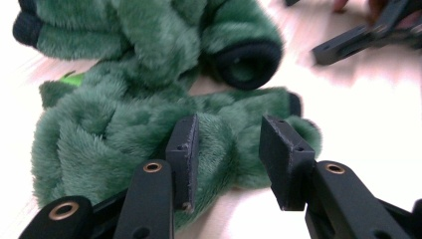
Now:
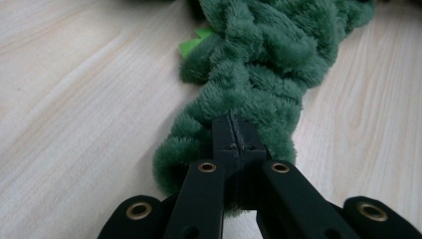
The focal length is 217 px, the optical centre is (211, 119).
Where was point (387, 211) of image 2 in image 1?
on the gripper
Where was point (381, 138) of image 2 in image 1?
hidden
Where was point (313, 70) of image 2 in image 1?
hidden
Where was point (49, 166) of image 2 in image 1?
out of view
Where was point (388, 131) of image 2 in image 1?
hidden
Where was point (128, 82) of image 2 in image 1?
hidden
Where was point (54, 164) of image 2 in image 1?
out of view
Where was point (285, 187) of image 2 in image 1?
on the gripper
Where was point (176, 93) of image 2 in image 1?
hidden
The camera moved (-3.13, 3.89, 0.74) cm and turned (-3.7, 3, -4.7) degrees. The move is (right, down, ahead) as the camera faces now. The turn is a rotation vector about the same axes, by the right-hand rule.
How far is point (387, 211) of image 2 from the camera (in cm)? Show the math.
In image 1: it moves with the camera, so can't triangulate
Depth ≈ 5.5 cm
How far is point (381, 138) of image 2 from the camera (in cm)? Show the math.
In image 1: hidden, so can't triangulate
Depth ≈ 14.7 cm
